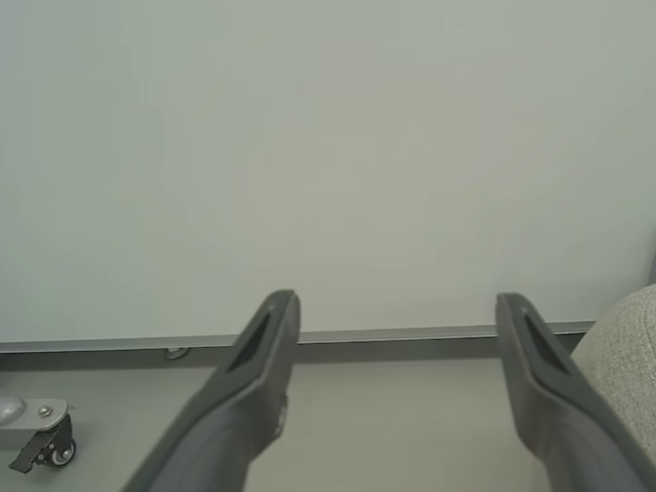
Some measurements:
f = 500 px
the surface at x=461, y=236-the surface at x=239, y=399 closer to camera ... The surface at x=239, y=399
depth to the surface at x=352, y=269 ... 58.1cm
the surface at x=174, y=368 depth ... 74.7cm
farther one between the surface at x=68, y=80 and the surface at x=650, y=319 ... The surface at x=68, y=80
the surface at x=461, y=236 / the surface at x=174, y=368 distance ... 46.8cm
